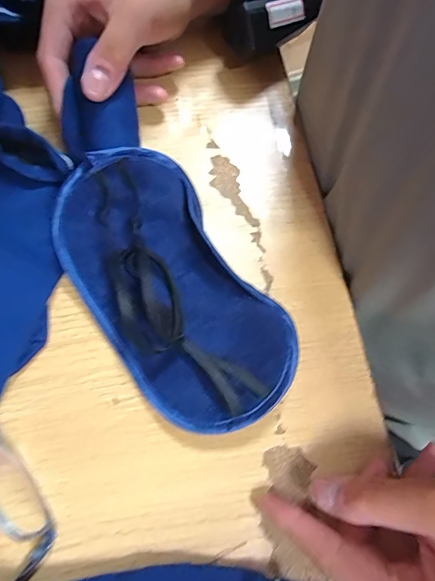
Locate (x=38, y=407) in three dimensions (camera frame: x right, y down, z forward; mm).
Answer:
(-100, 65, 229)

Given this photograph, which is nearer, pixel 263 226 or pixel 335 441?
pixel 335 441

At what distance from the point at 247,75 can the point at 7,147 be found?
18.2cm

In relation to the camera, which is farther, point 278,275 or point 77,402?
point 278,275

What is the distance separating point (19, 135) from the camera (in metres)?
0.267

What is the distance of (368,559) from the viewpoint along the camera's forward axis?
176mm

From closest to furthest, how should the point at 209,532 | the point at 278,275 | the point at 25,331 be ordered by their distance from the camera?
1. the point at 209,532
2. the point at 25,331
3. the point at 278,275

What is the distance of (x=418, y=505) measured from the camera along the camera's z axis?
0.173m

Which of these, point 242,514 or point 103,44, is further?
point 103,44

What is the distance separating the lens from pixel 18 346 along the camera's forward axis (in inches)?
9.12

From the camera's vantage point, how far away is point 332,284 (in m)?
0.264

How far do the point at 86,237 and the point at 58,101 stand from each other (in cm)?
9.9

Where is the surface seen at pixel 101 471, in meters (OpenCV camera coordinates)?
(-0.061, 0.096, 0.218)

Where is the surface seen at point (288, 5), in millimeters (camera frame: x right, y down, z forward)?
(49, -200, 287)

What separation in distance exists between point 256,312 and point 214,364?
0.128ft

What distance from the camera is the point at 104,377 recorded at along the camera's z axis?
236mm

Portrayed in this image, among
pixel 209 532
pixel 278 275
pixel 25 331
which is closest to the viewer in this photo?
pixel 209 532

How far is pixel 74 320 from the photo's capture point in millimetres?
247

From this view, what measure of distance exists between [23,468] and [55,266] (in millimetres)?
115

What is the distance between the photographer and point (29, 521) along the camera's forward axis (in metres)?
0.211

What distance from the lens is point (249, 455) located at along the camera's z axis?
0.227 meters

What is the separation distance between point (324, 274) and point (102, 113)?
169 millimetres

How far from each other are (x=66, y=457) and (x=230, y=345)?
0.107 metres
